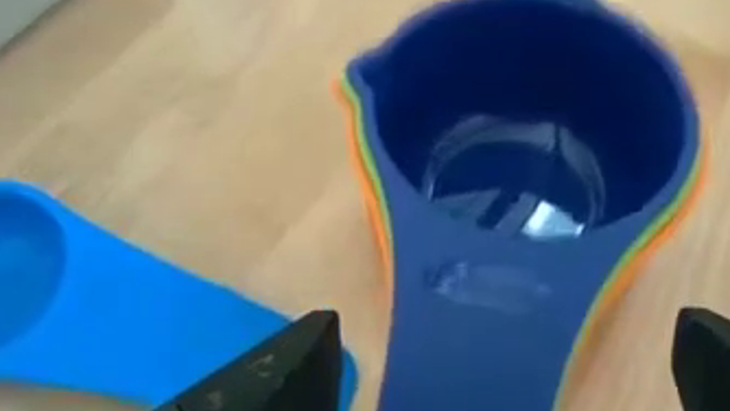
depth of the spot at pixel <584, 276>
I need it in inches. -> 5.2 inches
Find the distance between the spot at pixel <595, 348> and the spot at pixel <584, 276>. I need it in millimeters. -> 62 millimeters
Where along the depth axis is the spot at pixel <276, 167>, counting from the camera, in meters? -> 0.225 meters
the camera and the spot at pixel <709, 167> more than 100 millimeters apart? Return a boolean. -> true
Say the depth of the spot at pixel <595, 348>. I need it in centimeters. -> 18.6 centimeters
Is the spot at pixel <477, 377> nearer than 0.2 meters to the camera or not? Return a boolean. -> true
